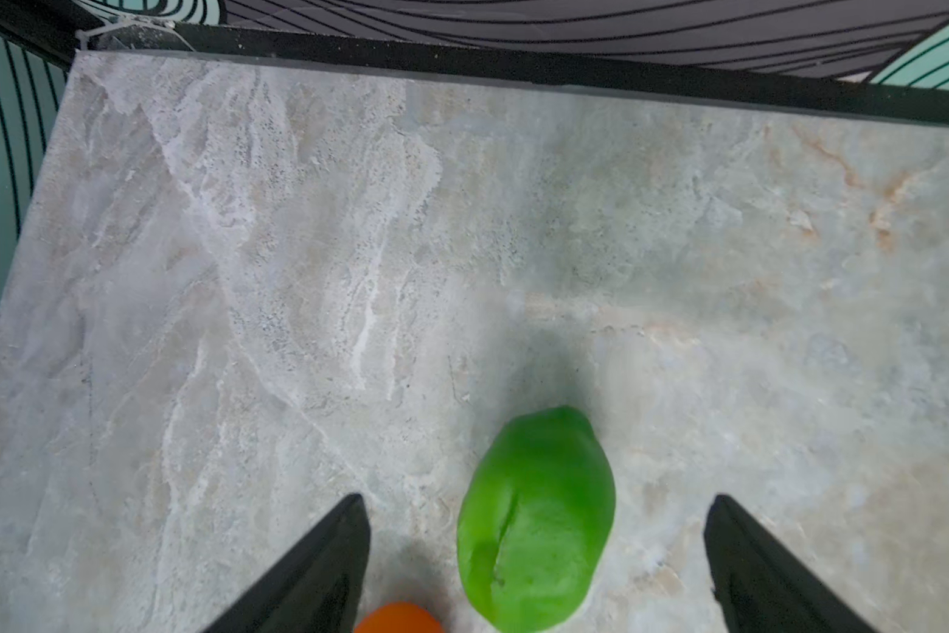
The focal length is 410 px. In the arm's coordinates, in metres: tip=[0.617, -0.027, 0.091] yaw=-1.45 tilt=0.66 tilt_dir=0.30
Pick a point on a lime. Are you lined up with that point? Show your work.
Lime: at (535, 525)
Spot straight below the gripper: (547, 473)
Error right in the image: about -0.004 m
Error up in the image: about -0.014 m
Image right, in the arm's axes = (cos(yaw), sin(yaw)) = (cos(-1.45), sin(-1.45)) = (0.121, -0.993)
Image up, in the arm's axes = (-sin(yaw), cos(yaw)) = (0.993, 0.121)
Move = error right * image right + error up * image up = -0.004 * (0.121, -0.993) + (-0.014) * (0.993, 0.121) = (-0.014, 0.002) m
Goal = tip + move = (0.617, -0.027) + (-0.014, 0.002) = (0.603, -0.025) m
Distance to move = sqrt((-0.014)^2 + 0.002^2) = 0.014 m
Lined up (within 0.02 m)? 0.014 < 0.02, so yes
